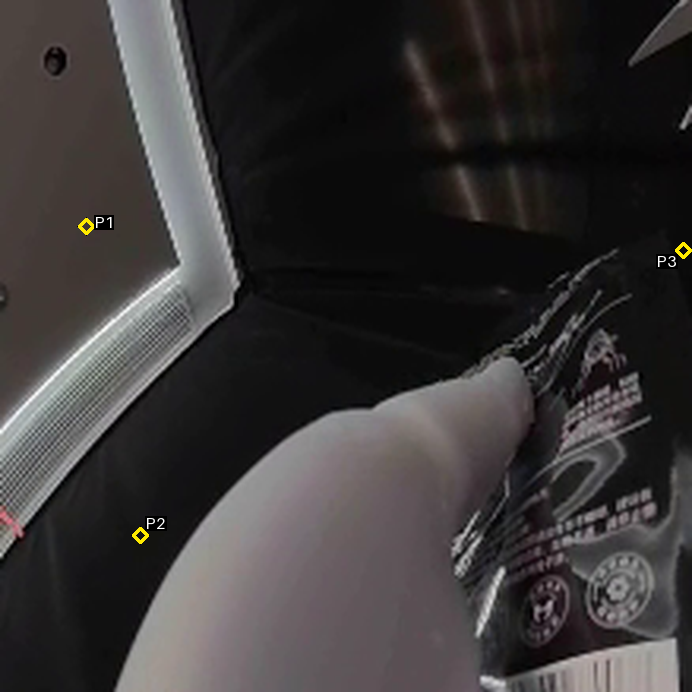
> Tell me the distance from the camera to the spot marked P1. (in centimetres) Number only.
118.5
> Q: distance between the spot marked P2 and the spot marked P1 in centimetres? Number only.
74.6
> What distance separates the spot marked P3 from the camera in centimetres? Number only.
80.8
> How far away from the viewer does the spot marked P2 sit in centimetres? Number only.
90.5
